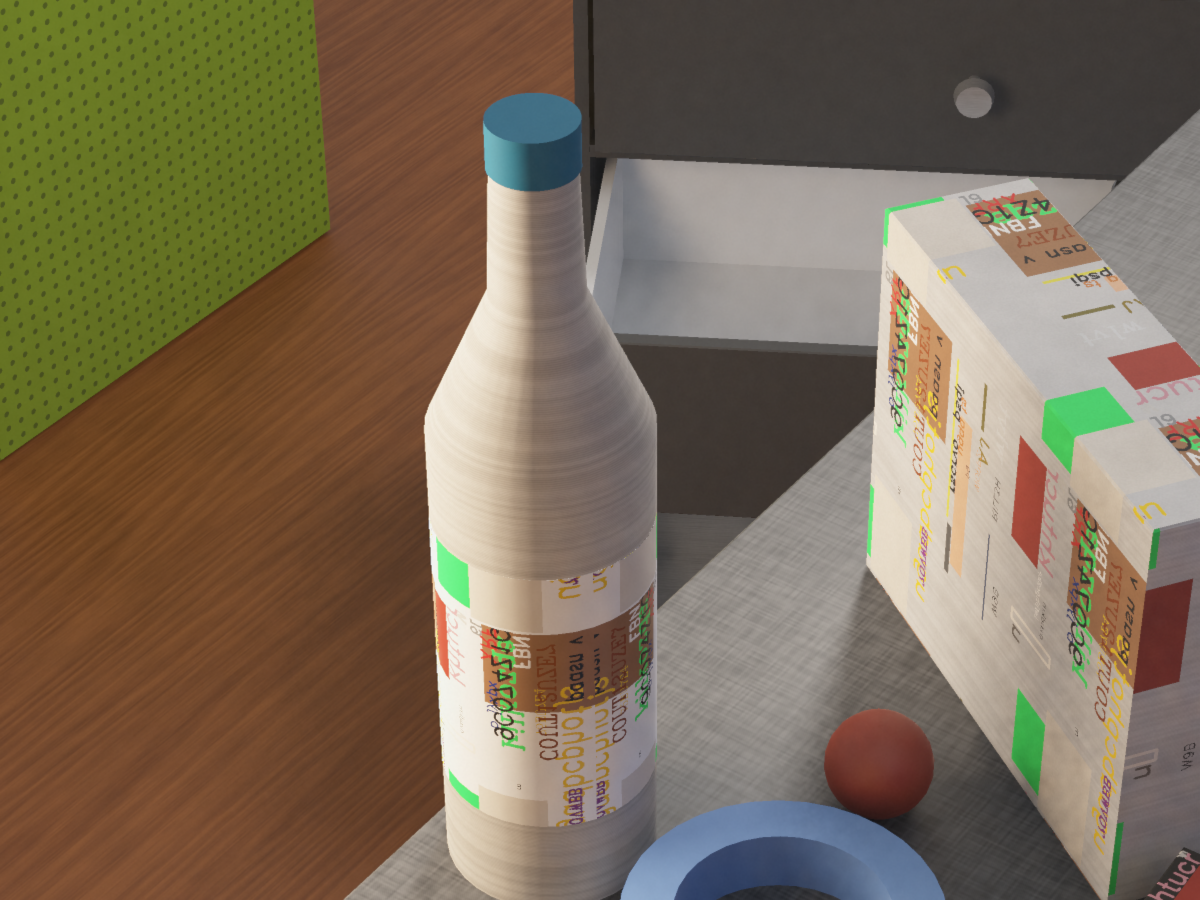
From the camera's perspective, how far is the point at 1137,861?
1.084 meters

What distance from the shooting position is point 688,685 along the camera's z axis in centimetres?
119.1

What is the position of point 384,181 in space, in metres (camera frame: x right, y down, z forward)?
(-0.211, -0.262, 3.038)

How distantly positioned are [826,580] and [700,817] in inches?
6.73

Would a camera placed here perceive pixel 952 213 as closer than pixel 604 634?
No

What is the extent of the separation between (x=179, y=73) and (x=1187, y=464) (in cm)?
179.6

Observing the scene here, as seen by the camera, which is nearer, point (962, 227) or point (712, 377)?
point (962, 227)

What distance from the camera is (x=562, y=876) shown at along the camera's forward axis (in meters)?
1.088

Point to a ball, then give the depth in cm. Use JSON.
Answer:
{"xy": [879, 764], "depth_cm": 110.6}

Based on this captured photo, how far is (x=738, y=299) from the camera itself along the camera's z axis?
2.305 meters

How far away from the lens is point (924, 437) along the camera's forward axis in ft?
3.800

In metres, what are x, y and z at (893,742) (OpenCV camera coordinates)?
(0.105, 0.104, 1.108)

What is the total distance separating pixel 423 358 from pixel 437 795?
571 millimetres

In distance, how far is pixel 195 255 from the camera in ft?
9.198

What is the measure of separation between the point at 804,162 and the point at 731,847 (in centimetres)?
115.4

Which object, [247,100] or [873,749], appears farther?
[247,100]

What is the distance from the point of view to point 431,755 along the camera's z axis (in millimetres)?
2379

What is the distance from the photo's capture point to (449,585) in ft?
3.374
